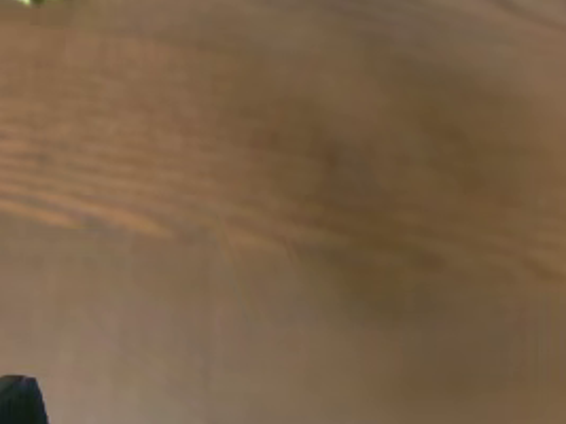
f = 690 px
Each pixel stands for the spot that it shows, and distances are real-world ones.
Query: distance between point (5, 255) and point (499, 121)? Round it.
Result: About 14 inches, straight-line.
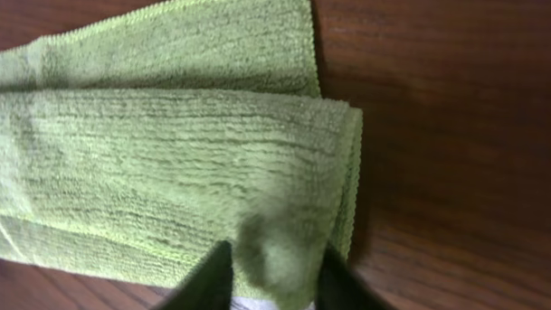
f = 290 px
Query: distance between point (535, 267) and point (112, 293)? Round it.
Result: About 8 inches, straight-line.
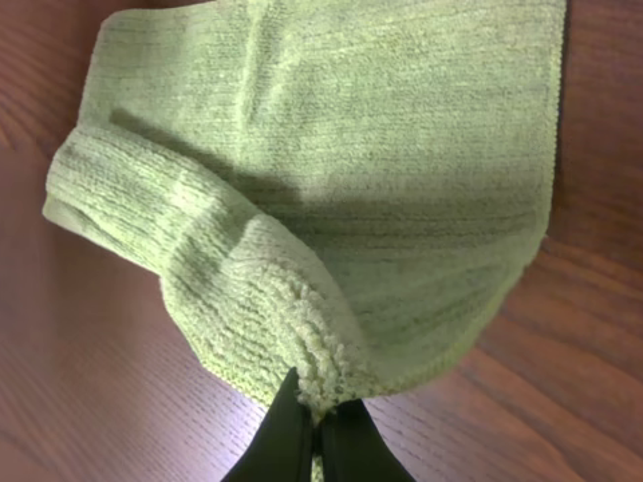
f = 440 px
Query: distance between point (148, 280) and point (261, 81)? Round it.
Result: About 5 inches, straight-line.
